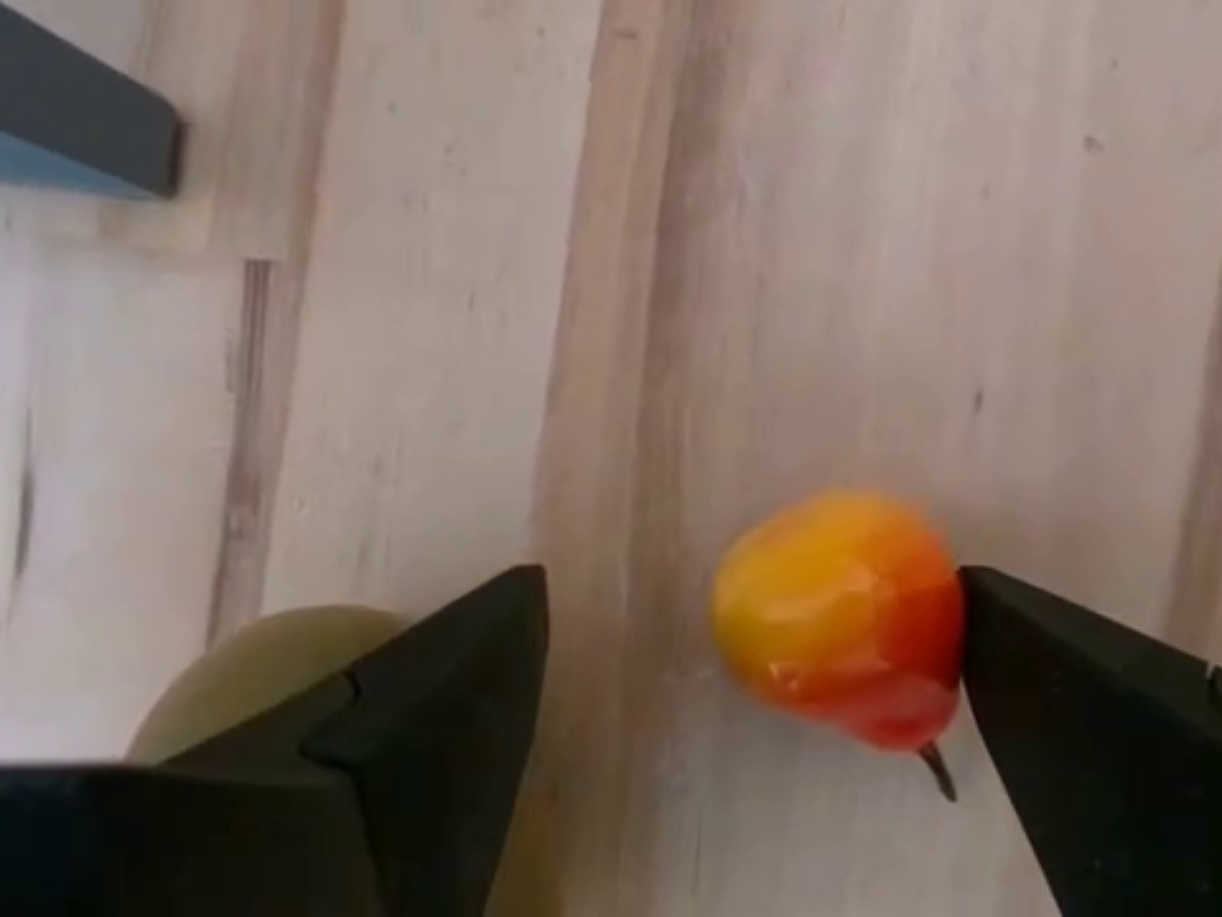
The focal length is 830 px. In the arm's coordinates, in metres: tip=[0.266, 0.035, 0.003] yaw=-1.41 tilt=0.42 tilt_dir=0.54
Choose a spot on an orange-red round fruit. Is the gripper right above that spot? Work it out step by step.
Orange-red round fruit: pixel (836, 584)
Where the gripper would land: (757, 609)
Error right in the image ≈ 0.010 m
Error up in the image ≈ 0.004 m
Image right, in the arm's axes = (cos(yaw), sin(yaw)) = (cos(-1.41), sin(-1.41)) = (0.160, -0.987)
Image up, in the arm's axes = (-sin(yaw), cos(yaw)) = (0.987, 0.160)
Move = error right * image right + error up * image up = 0.010 * (0.160, -0.987) + 0.004 * (0.987, 0.160) = (0.006, -0.009) m
Target = tip + move = (0.266, 0.035) + (0.006, -0.009) = (0.272, 0.026) m
Length of the move = sqrt(0.006^2 + (-0.009)^2) = 0.011 m
Lined up (within 0.02 m)? 0.011 < 0.02, so yes
